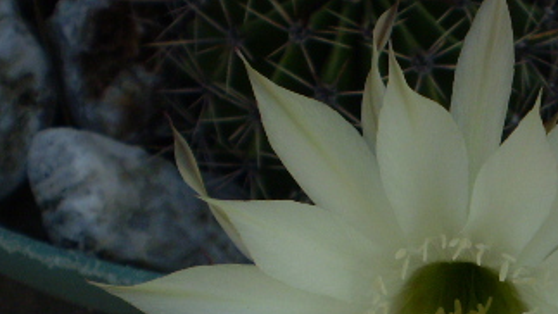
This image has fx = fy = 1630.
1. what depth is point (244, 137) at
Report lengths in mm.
About 346 mm
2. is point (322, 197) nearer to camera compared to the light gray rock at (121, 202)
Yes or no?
Yes
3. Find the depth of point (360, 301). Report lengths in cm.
About 28.6 cm
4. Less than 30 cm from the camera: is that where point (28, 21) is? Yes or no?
No
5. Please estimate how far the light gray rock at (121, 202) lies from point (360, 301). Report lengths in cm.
About 9.9 cm
